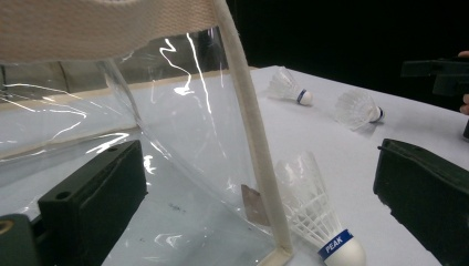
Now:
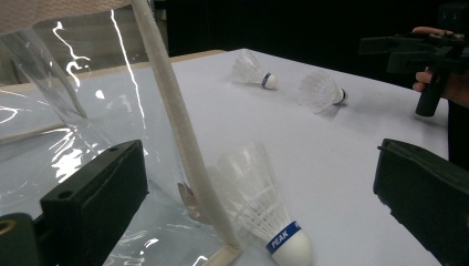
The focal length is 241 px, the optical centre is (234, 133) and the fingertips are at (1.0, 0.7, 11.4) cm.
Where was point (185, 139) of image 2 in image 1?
[258, 143]
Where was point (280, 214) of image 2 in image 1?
[332, 221]
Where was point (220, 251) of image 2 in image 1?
[273, 253]
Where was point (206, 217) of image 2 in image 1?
[266, 218]
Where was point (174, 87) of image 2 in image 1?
[252, 96]
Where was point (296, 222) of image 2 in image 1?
[348, 230]
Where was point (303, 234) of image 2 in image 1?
[356, 242]
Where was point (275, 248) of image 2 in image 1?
[329, 253]
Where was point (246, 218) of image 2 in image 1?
[300, 223]
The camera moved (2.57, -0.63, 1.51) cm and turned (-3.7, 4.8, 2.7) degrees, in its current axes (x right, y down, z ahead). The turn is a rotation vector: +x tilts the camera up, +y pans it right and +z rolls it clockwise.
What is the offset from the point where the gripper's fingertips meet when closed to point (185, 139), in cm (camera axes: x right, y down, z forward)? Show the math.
Match in image 1: (258, 143)
Lens distortion: small
Without the rotation = (258, 143) rotated by (3.7, -4.8, -2.7) degrees = (238, 127)
Shift in x = 238 - 185 = 53 px
Pixels from centre = 238 - 234 = 4 px
Depth = (focal length × move right - pixels from centre × move ahead) / shift = (241 × 2.57 - 4 × 1.51) / 53 = (619.37 - 6.04) / 53 = 613.33 / 53 = 11.6 cm
Right of the camera = (x - centre x) × depth / focal length = (185 - 234) × 11.6 / 241 = -2.4 cm
Down from the camera = (y - centre y) × depth / focal length = (139 - 133) × 11.6 / 241 = 0.3 cm
From the fingertips = (right, down, depth) - fingertips = (-2.4, 0.3, 11.6) - (1.0, 0.7, 11.4) = (-3.4, -0.4, 0.2) cm
Would closing now pinch that exact spot? maybe
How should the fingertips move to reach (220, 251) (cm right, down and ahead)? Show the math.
Match in image 1: (273, 253)
Lens distortion: small
Without the rotation = (273, 253) rotated by (3.7, -4.8, -2.7) degrees = (257, 232)
Shift in x = 257 - 220 = 37 px
Pixels from centre = 257 - 234 = 23 px
Depth = (focal length × move right - pixels from centre × move ahead) / shift = (241 × 2.57 - 23 × 1.51) / 37 = (619.37 - 34.73) / 37 = 584.64 / 37 = 15.8 cm
Right of the camera = (x - centre x) × depth / focal length = (220 - 234) × 15.8 / 241 = -0.9 cm
Down from the camera = (y - centre y) × depth / focal length = (251 - 133) × 15.8 / 241 = 7.7 cm
From the fingertips = (right, down, depth) - fingertips = (-0.9, 7.7, 15.8) - (1.0, 0.7, 11.4) = (-1.9, 7.0, 4.4) cm
Would closing now pinch that exact spot? no
